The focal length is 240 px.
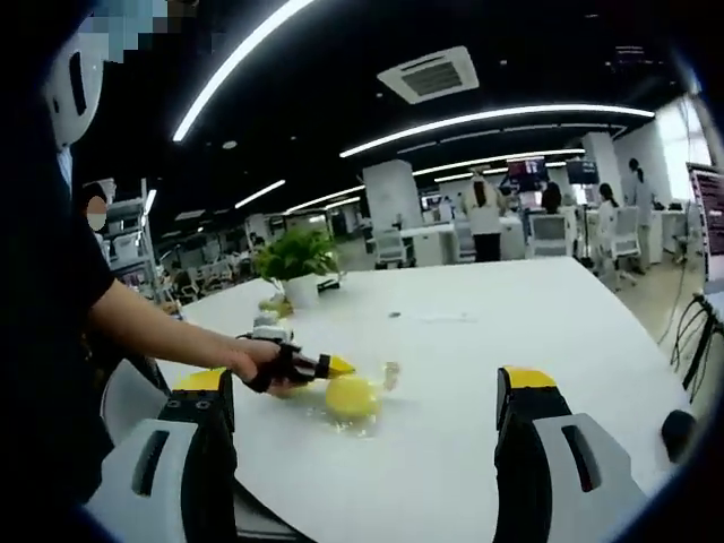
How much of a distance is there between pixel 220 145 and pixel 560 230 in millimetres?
4608

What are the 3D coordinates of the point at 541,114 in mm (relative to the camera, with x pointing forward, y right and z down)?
(3038, 3543, -3043)

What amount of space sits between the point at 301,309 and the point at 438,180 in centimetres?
558.5

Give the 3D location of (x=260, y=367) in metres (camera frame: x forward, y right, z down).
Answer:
(0.332, -0.164, 0.159)

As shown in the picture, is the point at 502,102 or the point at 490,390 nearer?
the point at 490,390

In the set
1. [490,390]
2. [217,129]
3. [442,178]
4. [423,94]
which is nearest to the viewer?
[490,390]

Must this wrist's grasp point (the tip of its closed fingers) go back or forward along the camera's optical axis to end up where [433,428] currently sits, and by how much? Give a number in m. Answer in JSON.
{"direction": "forward", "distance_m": 0.140}

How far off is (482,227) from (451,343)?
7.848 feet

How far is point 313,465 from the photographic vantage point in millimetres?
232

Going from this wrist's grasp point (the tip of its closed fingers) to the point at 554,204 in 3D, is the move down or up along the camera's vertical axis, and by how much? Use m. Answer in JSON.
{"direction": "up", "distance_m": 0.678}

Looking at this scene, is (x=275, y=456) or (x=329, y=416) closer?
(x=275, y=456)

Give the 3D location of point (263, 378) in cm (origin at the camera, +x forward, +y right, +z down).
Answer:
(32.7, -16.0, 17.7)

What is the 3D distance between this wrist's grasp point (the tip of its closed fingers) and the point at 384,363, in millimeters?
366

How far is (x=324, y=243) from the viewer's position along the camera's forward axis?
97.4 cm

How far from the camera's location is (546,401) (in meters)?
0.062

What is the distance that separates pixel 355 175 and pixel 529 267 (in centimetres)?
533.4

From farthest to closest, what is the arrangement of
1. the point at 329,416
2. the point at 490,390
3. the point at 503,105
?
the point at 503,105 > the point at 329,416 > the point at 490,390

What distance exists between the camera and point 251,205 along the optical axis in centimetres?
531.4

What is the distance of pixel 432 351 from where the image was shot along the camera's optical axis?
18.45 inches

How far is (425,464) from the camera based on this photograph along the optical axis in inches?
8.23

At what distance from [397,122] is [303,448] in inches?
171.33

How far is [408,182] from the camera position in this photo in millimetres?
5419

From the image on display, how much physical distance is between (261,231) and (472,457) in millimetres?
5904

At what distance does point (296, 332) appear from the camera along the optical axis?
70.9 centimetres

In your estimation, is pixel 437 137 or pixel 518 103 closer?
pixel 518 103

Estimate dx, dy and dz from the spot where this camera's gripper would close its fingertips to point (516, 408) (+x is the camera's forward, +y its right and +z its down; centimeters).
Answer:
(-6.3, 4.6, -0.2)

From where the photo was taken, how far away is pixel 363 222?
562.3cm
